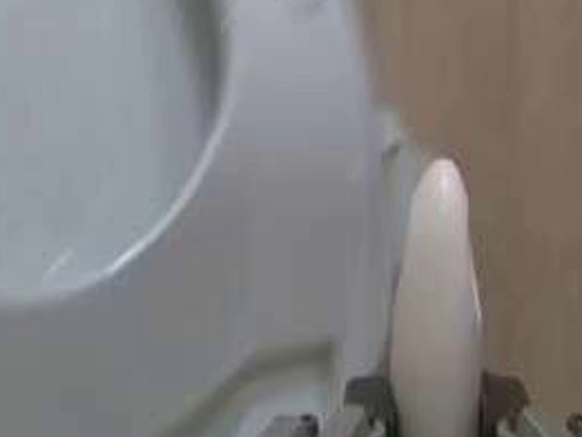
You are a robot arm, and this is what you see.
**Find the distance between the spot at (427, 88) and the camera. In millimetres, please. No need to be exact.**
762mm

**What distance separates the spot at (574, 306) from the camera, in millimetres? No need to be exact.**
605mm

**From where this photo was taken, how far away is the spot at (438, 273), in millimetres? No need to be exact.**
177mm

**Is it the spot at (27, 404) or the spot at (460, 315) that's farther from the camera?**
The spot at (27, 404)

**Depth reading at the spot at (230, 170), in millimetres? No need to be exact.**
360mm

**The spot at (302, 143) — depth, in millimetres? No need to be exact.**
385mm

